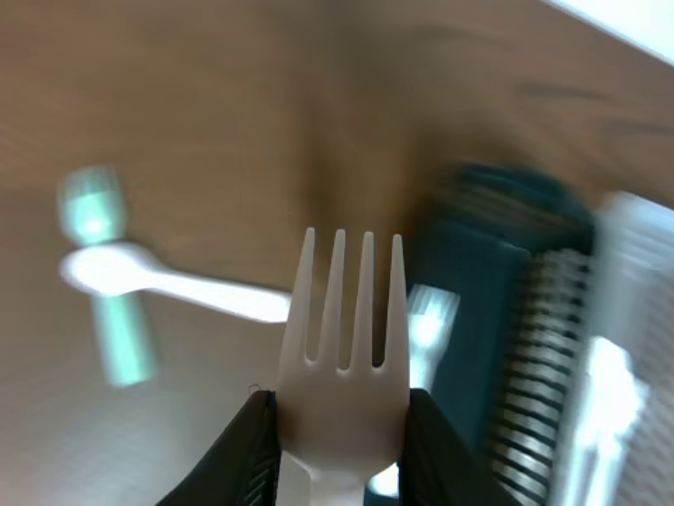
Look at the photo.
(1) In terms of distance to the camera, which is greater: the white fork seen at column 343, row 408 or point column 615, row 360?
Solution: point column 615, row 360
(2) Tell me how far into the scene point column 254, row 103 sits, measured from the camera. Use centimeters.
Solution: 36.2 cm
(3) distance from the white fork seen at column 343, row 408 to point column 452, row 76 in centimeters?
Solution: 37.9 cm
